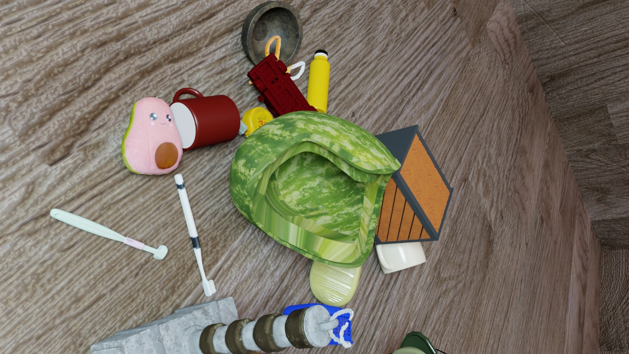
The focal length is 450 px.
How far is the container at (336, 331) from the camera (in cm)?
76.8
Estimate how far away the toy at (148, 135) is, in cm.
62.0
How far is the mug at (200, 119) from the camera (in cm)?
68.0
